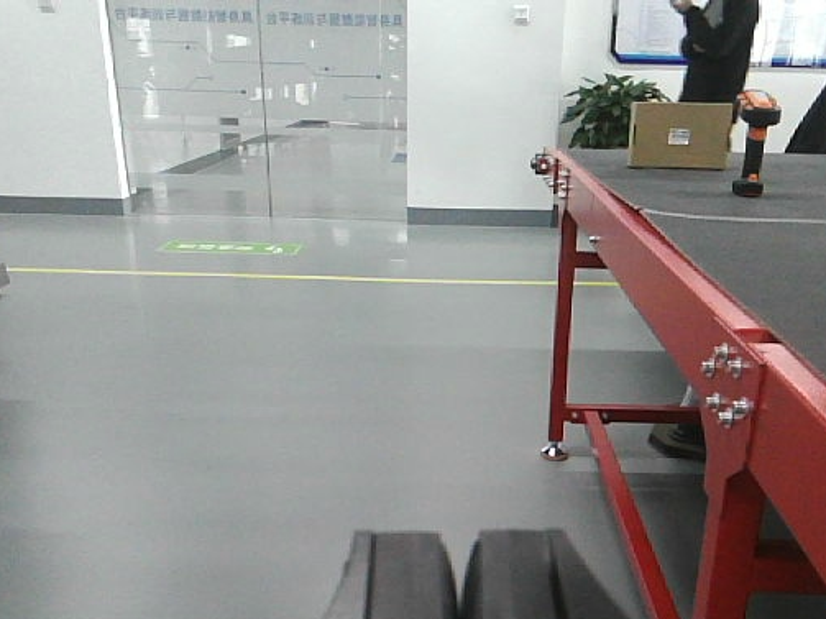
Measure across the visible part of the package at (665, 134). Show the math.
Actual size ~ 22.4 cm
Edge pixels: (631, 133), (728, 136)
Size in the image = sqrt((728 - 631)**2 + (136 - 133)**2) = 97 px
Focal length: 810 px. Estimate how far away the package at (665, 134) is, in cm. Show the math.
Distance = focal length * actual size / size in the image = 810 * 22.4 / 97 = 187.1 cm
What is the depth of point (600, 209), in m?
1.501
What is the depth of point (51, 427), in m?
2.320
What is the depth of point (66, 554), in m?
1.730
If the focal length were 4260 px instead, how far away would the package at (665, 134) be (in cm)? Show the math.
Distance = focal length * actual size / size in the image = 4260 * 22.4 / 97 = 983.8 cm
